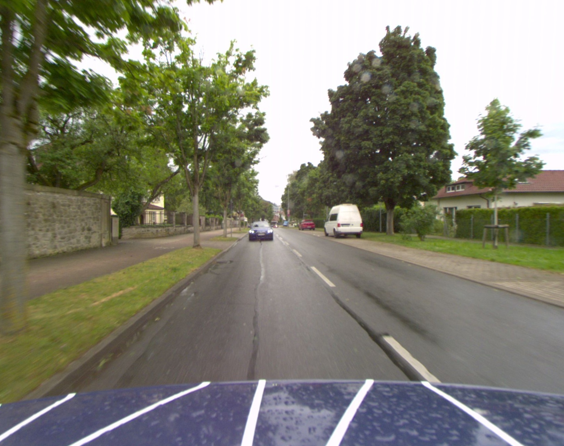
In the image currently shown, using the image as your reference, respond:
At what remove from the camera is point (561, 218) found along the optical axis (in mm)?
15359

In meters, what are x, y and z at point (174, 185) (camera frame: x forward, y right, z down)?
(27.66, -9.66, -3.30)

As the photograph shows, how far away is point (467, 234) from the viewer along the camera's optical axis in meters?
22.4

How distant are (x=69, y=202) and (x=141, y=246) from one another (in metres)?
5.57

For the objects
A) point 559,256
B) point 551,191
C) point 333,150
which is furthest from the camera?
point 551,191

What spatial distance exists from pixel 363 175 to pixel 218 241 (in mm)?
12490

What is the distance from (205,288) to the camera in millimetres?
7768

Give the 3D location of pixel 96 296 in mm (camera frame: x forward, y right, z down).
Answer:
(6063, -3698, 1440)

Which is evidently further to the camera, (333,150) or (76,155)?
(333,150)

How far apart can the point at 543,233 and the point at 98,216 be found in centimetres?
2107

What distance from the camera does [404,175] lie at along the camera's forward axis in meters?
20.3

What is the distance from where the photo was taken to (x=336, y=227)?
77.0 ft

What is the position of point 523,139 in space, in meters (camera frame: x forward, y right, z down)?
(12.18, 8.74, -3.03)

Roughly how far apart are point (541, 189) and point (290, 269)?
101ft

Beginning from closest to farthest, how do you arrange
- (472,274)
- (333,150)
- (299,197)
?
(472,274) < (333,150) < (299,197)

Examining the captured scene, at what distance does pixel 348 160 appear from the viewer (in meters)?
22.7

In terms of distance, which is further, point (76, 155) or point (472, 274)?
point (76, 155)

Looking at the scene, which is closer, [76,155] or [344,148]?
[76,155]

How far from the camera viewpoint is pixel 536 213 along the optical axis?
16751mm

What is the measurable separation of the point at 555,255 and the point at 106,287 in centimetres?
1409

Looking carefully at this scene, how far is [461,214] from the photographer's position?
2302 centimetres

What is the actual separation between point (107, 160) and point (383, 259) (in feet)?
40.9

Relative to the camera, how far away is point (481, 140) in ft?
44.2
